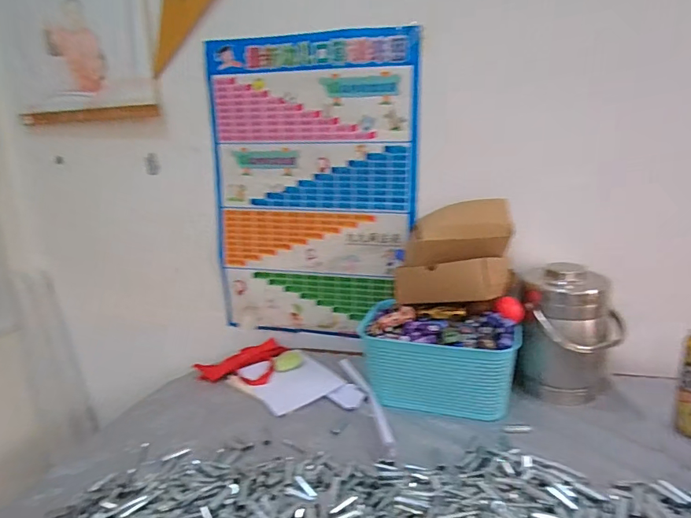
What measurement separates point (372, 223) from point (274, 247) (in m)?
0.238

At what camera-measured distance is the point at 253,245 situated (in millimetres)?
1047

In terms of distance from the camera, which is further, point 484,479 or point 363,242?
point 363,242

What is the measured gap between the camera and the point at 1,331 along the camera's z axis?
1.164 meters

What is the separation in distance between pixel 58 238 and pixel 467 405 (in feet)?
3.819

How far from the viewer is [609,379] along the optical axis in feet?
2.824

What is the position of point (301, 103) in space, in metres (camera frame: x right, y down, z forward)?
(-0.094, -0.328, 0.938)

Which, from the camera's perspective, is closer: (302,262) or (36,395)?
(302,262)

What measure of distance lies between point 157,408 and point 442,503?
57.5 cm

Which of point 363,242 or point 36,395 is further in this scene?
point 36,395

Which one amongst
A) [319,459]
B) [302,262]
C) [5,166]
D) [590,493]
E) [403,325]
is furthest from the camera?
[5,166]

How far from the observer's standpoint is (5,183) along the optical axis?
120.4 centimetres

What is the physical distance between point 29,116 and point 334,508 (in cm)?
116.7

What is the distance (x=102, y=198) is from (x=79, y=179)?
7.6 centimetres

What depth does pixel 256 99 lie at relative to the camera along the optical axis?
96.0 centimetres

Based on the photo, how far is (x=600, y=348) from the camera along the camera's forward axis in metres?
0.777

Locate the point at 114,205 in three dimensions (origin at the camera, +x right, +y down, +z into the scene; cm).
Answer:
(-65.8, -15.2, 127.2)

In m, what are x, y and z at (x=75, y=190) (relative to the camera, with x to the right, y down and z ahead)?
(-0.737, -0.188, 1.221)

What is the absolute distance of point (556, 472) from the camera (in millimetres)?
589

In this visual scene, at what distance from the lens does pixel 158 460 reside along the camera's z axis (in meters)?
0.706

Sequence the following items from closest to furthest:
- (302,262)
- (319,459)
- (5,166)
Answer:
(319,459) → (302,262) → (5,166)

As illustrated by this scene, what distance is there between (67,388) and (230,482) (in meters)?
0.942

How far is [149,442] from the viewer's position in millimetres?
756
